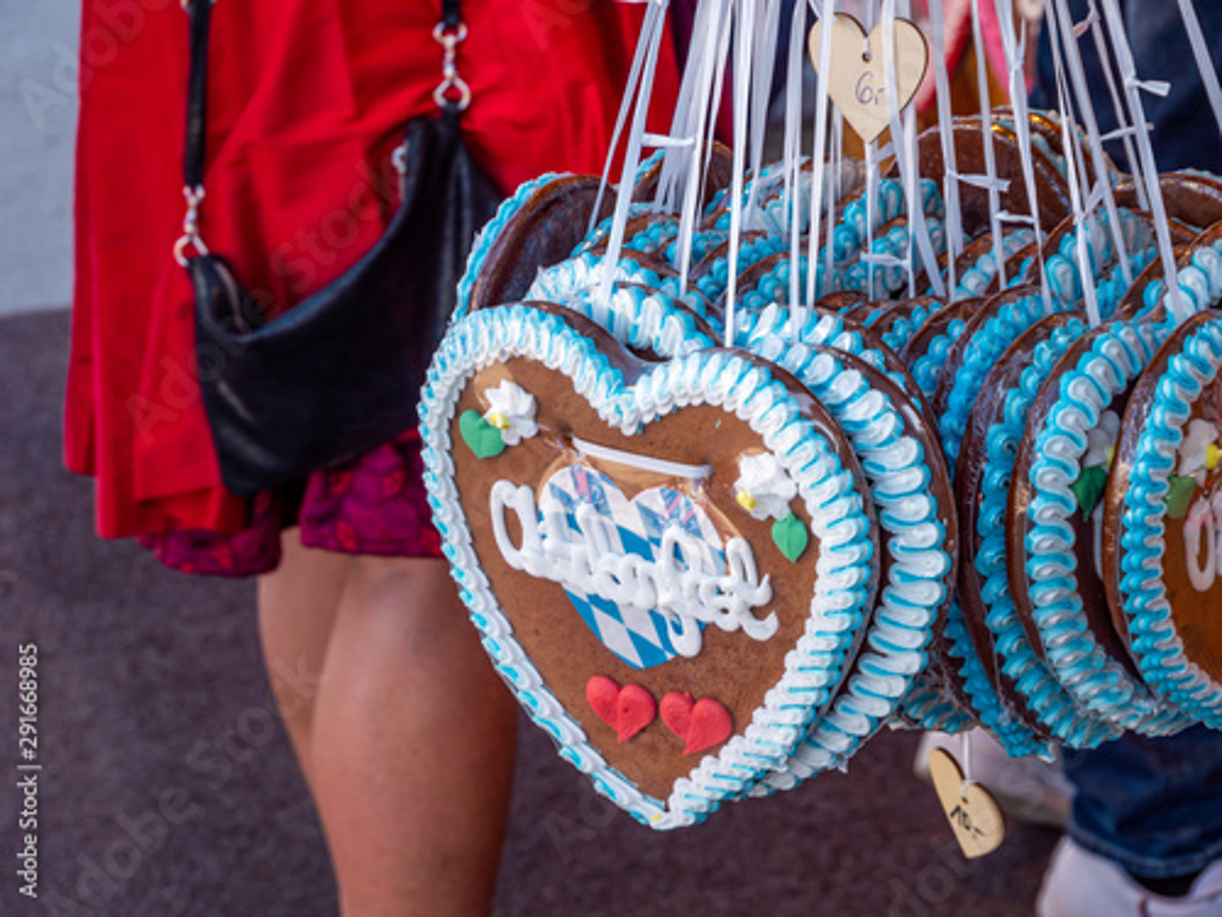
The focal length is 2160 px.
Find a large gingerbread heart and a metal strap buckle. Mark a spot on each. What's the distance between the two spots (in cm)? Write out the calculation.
Large gingerbread heart: at (646, 548), depth ≈ 97.7 cm
Metal strap buckle: at (450, 69), depth ≈ 135.4 cm
Offset across the image ≈ 30.8 cm
Depth offset = 135.4 − 97.7 = 37.7 cm
Total distance = √(offset across the image² + depth offset²) = √(30.8² + 37.7²) = 48.7 cm
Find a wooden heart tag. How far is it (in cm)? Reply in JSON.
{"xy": [871, 72], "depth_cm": 96.7}
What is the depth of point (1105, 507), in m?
0.935
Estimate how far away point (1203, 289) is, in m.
0.959
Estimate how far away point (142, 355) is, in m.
1.457
